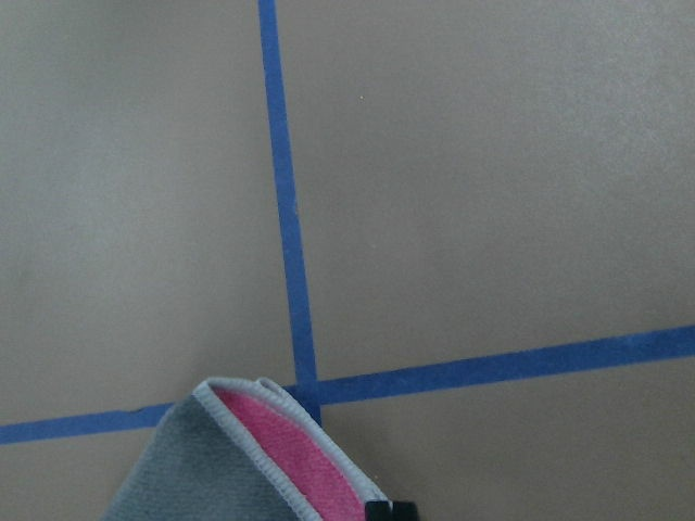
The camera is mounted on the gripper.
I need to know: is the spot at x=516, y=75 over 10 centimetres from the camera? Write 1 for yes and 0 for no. 1
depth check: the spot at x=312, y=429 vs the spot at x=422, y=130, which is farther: the spot at x=422, y=130
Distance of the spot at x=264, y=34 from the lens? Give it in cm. 26.8 centimetres
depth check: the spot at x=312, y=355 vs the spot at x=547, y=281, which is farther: the spot at x=312, y=355
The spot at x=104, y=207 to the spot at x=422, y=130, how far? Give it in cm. 18.4 centimetres
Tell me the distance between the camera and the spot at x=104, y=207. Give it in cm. 28.4 centimetres
